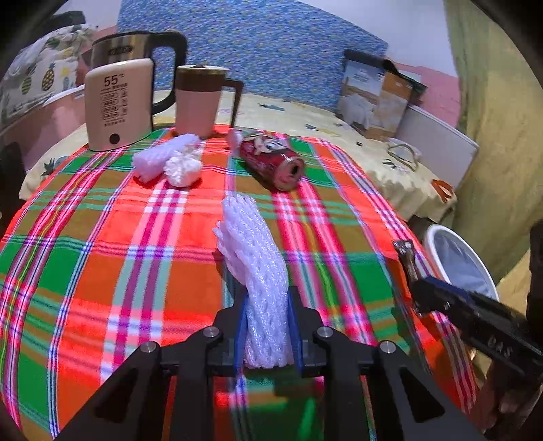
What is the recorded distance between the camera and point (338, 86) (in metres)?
1.178

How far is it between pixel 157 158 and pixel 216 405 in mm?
233

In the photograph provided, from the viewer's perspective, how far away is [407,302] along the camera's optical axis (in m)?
0.170

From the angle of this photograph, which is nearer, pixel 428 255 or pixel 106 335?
pixel 106 335

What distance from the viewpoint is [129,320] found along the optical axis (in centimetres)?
10.8

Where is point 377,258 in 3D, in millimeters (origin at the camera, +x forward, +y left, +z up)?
(205, -117, -21)

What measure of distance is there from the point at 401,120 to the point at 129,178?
161.7 cm

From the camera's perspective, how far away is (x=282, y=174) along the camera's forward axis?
235 mm

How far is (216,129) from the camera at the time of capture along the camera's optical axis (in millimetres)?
372

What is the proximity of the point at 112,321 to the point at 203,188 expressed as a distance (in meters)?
0.166

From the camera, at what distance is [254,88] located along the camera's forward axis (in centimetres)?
111.7

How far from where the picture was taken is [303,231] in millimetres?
208

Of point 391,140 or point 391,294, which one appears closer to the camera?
point 391,294

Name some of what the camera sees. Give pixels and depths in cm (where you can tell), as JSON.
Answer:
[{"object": "cream kettle", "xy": [119, 105], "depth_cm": 21.9}, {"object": "red can", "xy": [272, 159], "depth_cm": 23.0}, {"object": "pink lidded jug", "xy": [200, 98], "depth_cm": 26.8}, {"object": "white foam ball", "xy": [183, 166], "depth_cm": 19.7}, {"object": "plaid tablecloth", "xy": [102, 258], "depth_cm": 13.1}, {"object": "white foam net sleeve", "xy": [253, 251]}]

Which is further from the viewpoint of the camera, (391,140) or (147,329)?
(391,140)

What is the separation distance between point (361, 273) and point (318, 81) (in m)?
1.512

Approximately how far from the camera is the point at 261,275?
108 mm

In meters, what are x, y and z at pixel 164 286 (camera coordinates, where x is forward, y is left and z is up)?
(0.134, 0.075, -0.034)
